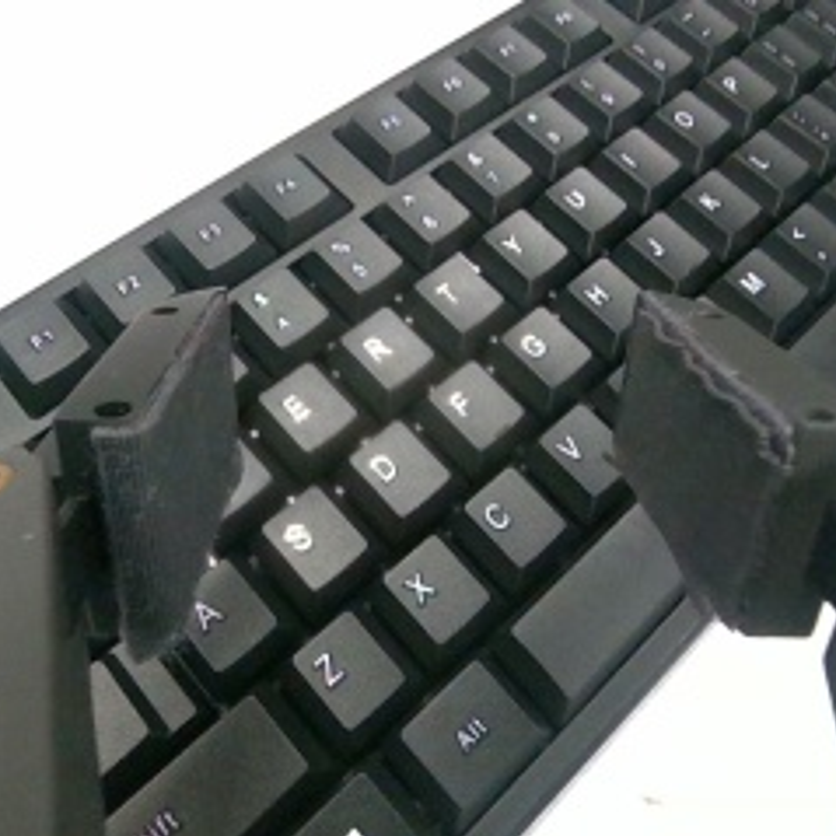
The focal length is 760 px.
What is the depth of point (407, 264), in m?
0.149
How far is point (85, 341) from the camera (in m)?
0.137
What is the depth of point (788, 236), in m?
0.160
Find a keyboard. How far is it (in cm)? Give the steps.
Pixel: (411, 218)
Opposite edges: (339, 112), (666, 662)
Apparent size = sqrt((666 - 339)^2 + (662 - 112)^2) = 640 px
True size: about 12.9 cm
Distance = focal length * true size / apparent size = 760 * 12.9 / 640 = 15.3 cm
